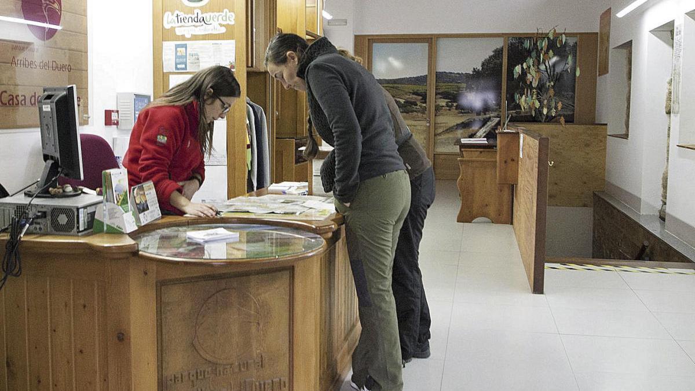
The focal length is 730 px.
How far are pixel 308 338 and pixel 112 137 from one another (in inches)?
118

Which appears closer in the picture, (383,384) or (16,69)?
(383,384)

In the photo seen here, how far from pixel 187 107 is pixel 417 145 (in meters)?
1.14

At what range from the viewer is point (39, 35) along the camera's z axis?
13.8 ft

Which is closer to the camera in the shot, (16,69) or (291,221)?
(291,221)

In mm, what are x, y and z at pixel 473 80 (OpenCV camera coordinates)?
(2231, -2042, 12844)

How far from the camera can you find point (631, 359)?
12.8 feet

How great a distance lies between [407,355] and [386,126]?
1315mm

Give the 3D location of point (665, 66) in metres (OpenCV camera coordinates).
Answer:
(3.93, -1.59, 8.95)

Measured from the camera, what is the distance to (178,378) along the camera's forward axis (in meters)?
2.57

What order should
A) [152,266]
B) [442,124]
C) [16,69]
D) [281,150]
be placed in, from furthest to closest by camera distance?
[442,124] > [281,150] > [16,69] > [152,266]

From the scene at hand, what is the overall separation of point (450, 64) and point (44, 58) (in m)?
9.50

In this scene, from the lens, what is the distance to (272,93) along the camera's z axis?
671 cm

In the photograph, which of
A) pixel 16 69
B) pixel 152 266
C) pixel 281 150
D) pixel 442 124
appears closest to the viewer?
pixel 152 266

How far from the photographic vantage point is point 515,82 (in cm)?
1260

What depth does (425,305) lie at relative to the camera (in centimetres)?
399

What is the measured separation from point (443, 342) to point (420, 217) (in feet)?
2.84

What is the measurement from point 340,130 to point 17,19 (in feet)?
7.25

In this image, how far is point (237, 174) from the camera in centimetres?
573

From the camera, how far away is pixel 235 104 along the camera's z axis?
562 cm

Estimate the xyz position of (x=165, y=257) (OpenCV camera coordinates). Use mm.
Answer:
(-604, 206, 2404)

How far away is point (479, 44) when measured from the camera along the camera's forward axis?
12.8m

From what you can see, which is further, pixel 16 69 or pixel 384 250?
pixel 16 69
